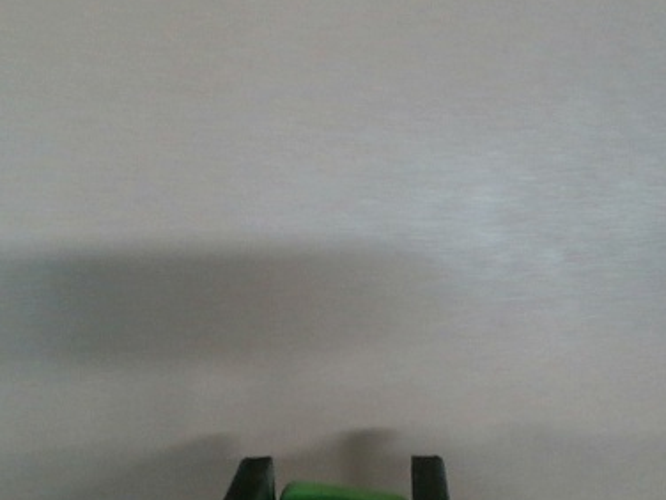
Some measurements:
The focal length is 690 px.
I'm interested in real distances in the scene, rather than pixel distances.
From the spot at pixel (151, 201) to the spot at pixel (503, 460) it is five inches.
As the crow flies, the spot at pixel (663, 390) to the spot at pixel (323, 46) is five inches.
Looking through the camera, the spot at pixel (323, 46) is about seven inches away.
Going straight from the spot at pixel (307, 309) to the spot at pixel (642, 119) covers four inches.
